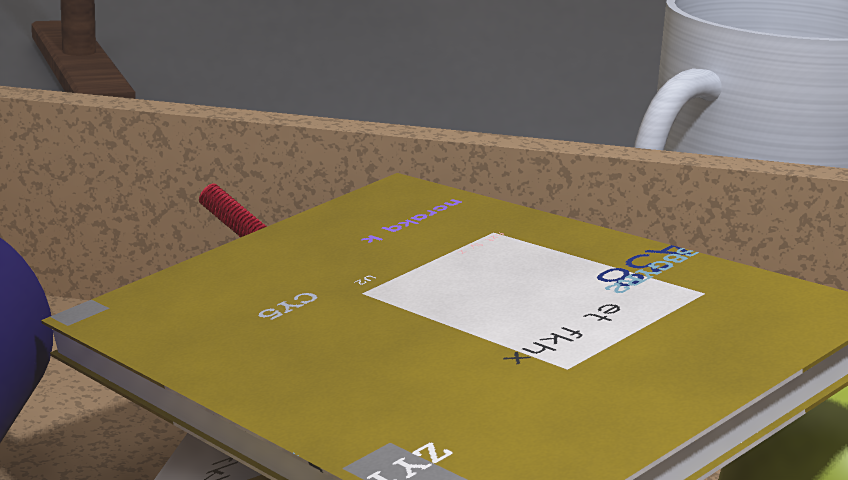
Input: Find the distance between the spot at pixel (345, 183) and the camera. In metres, please.
Output: About 0.514 meters
Input: Figure out whether the spot at pixel (330, 421) or the spot at pixel (40, 434) is nearer the camera.
Output: The spot at pixel (330, 421)
Input: closest to cam between the spot at pixel (815, 387) and the spot at pixel (526, 40)?
Output: The spot at pixel (815, 387)
Input: How distant is the spot at pixel (276, 451) from the spot at pixel (40, 434)? In metres, please.
Output: About 0.156 meters
Input: Along the viewing direction, how far away is the spot at pixel (211, 429)? In metres, please.
Output: About 0.343 meters
